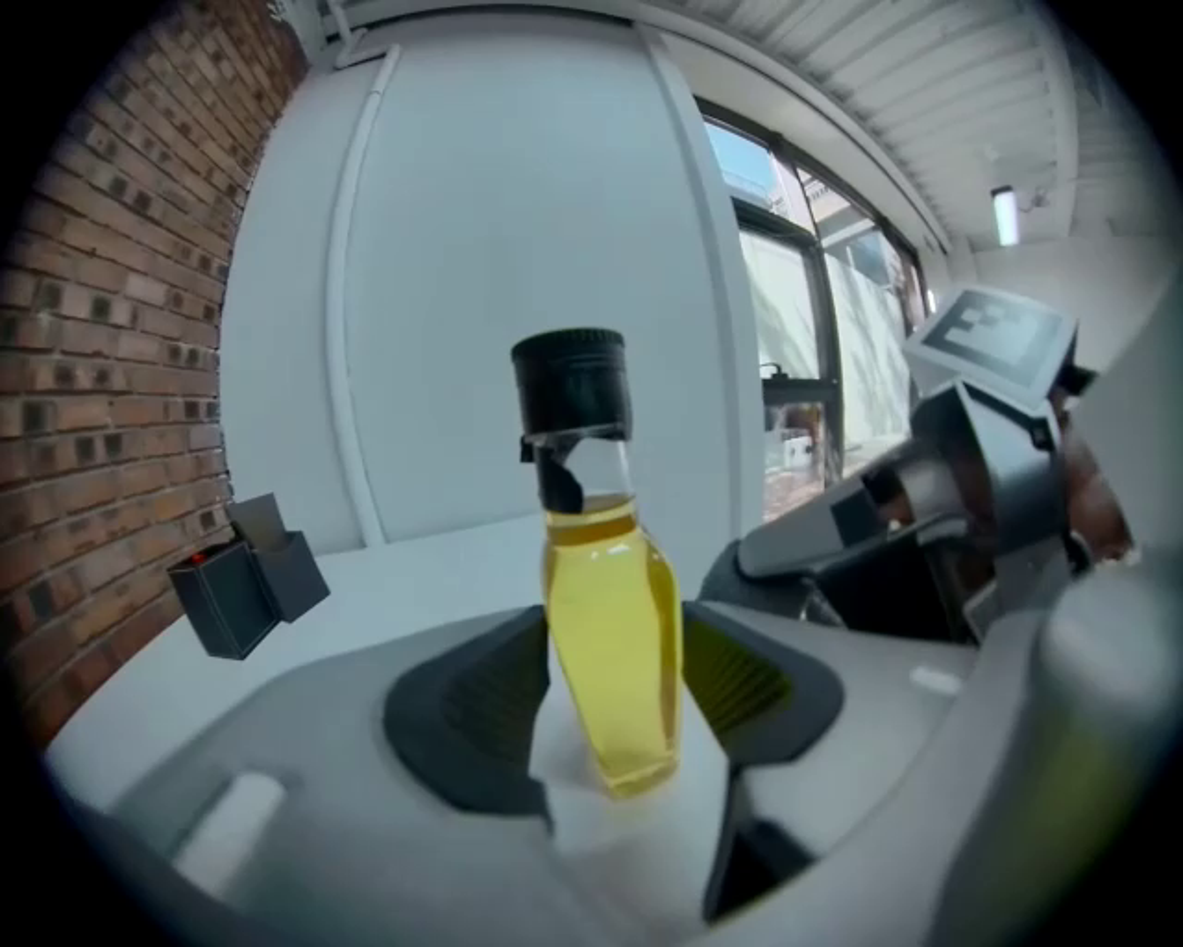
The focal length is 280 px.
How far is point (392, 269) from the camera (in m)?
0.408
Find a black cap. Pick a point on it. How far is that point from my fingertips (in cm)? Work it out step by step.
Where the fingertips would meet: at (620, 596), depth ≈ 11.0 cm
Black cap: at (573, 383), depth ≈ 8.0 cm
Forward = object depth − fingertip depth = 8.0 − 11.0 = -3.0 cm
Right of the fingertips ≈ -1.6 cm
Down from the fingertips ≈ -7.9 cm
Total distance = √(forward² + right² + down²) = √((-3.0)² + (-1.6)² + (-7.9)²) = 8.6 cm
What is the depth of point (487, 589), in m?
0.311
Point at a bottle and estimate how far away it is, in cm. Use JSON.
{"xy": [610, 587], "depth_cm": 9.5}
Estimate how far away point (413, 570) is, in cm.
35.9
